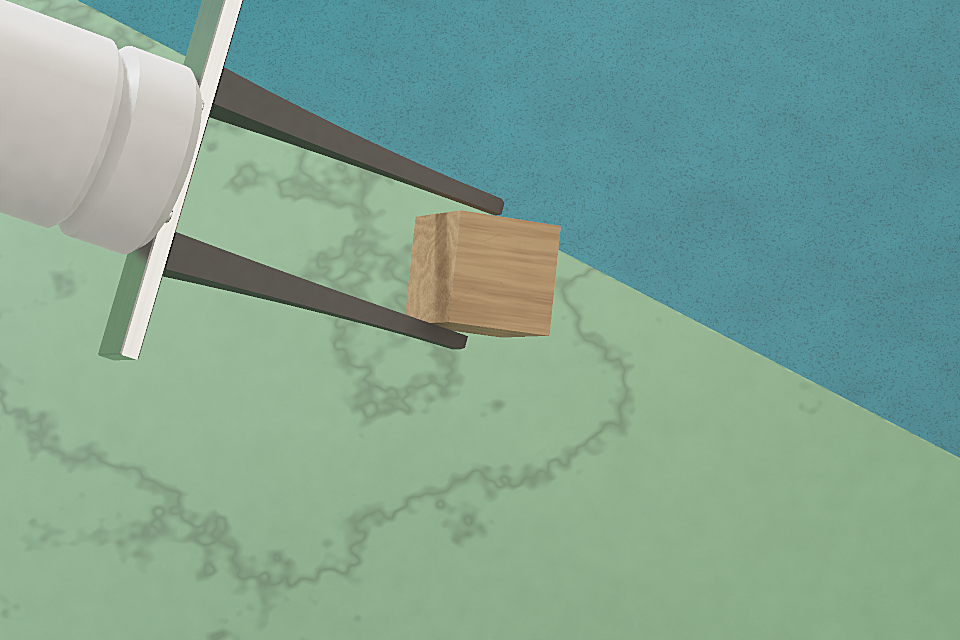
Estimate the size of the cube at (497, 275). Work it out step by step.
Physical size ~ 4.8 cm
Edges: (410, 266), (554, 281)
Apparent size = sqrt((554 - 410)**2 + (281 - 266)**2) = 145 px
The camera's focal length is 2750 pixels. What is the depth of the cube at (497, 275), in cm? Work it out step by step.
Depth = focal length * physical size / apparent size = 2750 * 4.8 / 145 = 91.0 cm
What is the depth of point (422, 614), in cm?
100.4
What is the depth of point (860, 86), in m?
2.109
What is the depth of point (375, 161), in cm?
86.2
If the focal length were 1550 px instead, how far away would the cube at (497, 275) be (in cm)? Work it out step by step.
Depth = focal length * physical size / apparent size = 1550 * 4.8 / 145 = 51.3 cm
